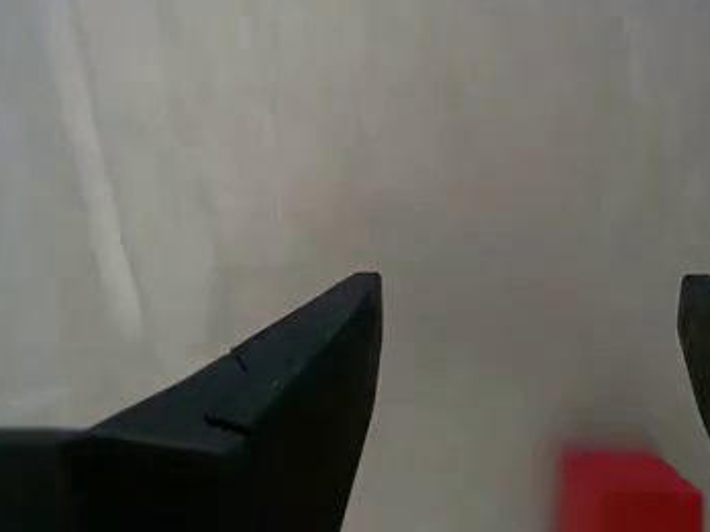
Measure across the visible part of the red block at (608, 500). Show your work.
Physical size ≈ 3.9 cm
Edge pixels: (555, 500), (702, 500)
Apparent size = 702 − 555 = 147 px
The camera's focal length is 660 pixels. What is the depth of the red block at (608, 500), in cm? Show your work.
Depth = focal length × physical size / apparent size = 660 × 3.9 / 147 = 17.5 cm
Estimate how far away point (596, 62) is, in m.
0.196
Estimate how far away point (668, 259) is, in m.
0.195
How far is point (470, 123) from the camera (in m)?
0.190
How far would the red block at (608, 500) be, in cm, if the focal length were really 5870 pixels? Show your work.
Depth = focal length × physical size / apparent size = 5870 × 3.9 / 147 = 155.7 cm
